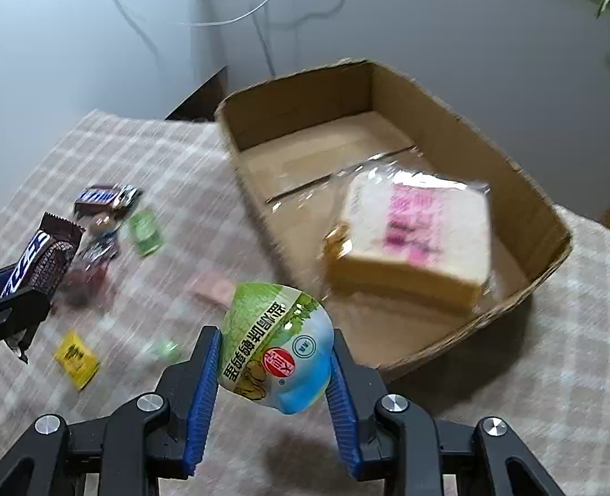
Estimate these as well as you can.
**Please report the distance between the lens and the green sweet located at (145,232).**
The green sweet located at (145,232) lies at roughly 10.8 inches from the camera.

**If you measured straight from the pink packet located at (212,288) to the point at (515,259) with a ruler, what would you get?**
The distance of the pink packet located at (212,288) from the point at (515,259) is about 8.9 inches.

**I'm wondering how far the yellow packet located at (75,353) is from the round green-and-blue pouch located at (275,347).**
The Euclidean distance from the round green-and-blue pouch located at (275,347) to the yellow packet located at (75,353) measures 7.7 inches.

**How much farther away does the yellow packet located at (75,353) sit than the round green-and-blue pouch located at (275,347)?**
In this image, the yellow packet located at (75,353) is behind the round green-and-blue pouch located at (275,347) by roughly 4.0 inches.

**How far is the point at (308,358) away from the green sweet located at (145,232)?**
The Euclidean distance from the point at (308,358) to the green sweet located at (145,232) measures 8.8 inches.

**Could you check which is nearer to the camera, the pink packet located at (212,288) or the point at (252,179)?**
Looking at the pink packet located at (212,288) and the point at (252,179), the camera sits closer to the pink packet located at (212,288).

